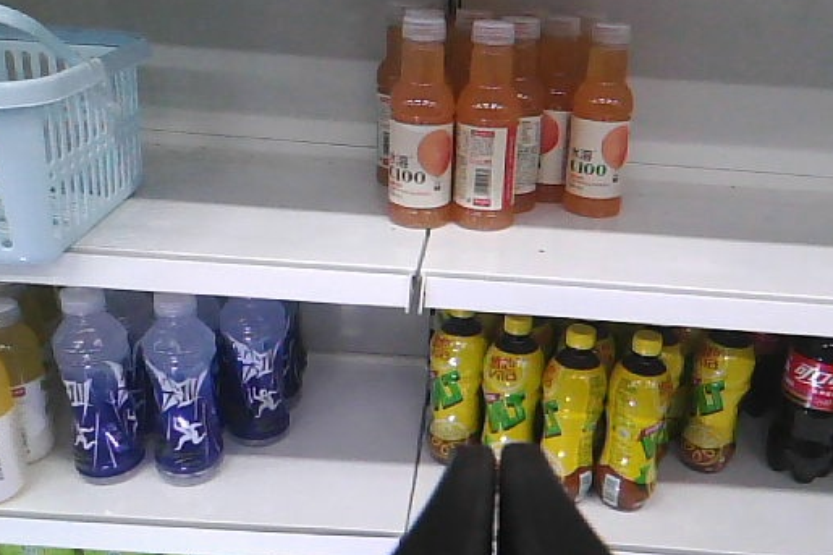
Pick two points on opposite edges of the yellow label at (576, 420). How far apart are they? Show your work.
Actual size: about 5.7 cm
Edge pixels: (544, 416), (597, 423)
Apparent size = sqrt((597 - 544)^2 + (423 - 416)^2) = 53 px
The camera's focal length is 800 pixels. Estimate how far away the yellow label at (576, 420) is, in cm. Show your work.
Depth = focal length * actual size / apparent size = 800 * 5.7 / 53 = 86.0 cm
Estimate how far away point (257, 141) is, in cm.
100.3
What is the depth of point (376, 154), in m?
1.007
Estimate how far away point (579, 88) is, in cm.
83.9
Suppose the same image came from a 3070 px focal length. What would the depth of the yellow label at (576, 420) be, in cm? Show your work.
Depth = focal length * actual size / apparent size = 3070 * 5.7 / 53 = 330.2 cm
